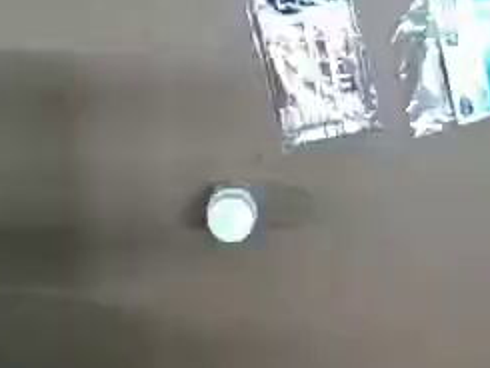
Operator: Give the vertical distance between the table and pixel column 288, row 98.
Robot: 0.0 cm
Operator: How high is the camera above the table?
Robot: 53.4 cm
